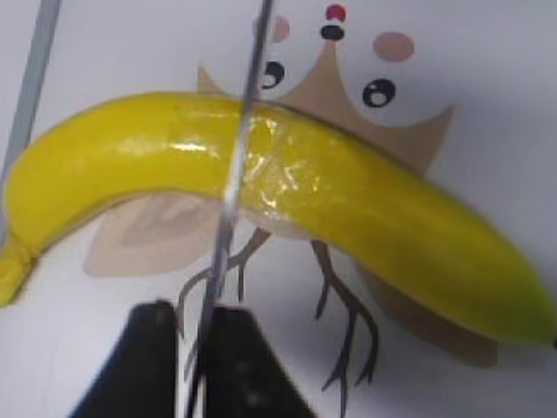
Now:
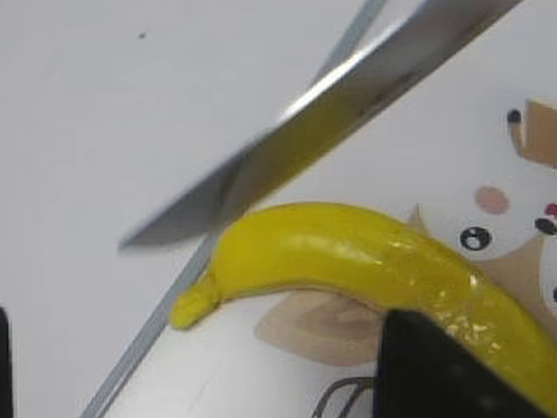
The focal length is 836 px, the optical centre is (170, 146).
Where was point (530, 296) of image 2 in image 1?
[341, 110]
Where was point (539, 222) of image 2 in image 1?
[324, 31]
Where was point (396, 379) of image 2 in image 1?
on the gripper
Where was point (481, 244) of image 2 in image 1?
[276, 79]
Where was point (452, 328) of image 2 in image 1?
[268, 183]
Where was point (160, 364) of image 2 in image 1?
[1, 348]
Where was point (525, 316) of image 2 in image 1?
[336, 138]
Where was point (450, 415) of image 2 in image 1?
on the gripper
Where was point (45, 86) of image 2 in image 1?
out of view
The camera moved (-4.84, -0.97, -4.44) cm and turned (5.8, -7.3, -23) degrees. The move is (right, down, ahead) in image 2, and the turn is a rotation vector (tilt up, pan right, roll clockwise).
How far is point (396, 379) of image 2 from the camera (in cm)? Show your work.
Same point in image 1: it moves with the camera, so can't triangulate
Depth ≈ 10.8 cm
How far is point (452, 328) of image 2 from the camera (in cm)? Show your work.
Same point in image 1: (268, 183)
Lens distortion: small
Corrected for the turn = (268, 183) rotated by (-5.8, 7.3, 23) degrees = (337, 326)
Disparity in x = 337 − 452 = -115 px
Pixels from centre = 337 − 170 = 167 px
Depth = (focal length × move right − pixels from centre × move ahead) / disparity = (836 × (-4.84) − 167 × (-4.44)) / (-115) = (-4046.24 − (-741.48)) / (-115) = -3304.76 / (-115) = 28.7 cm
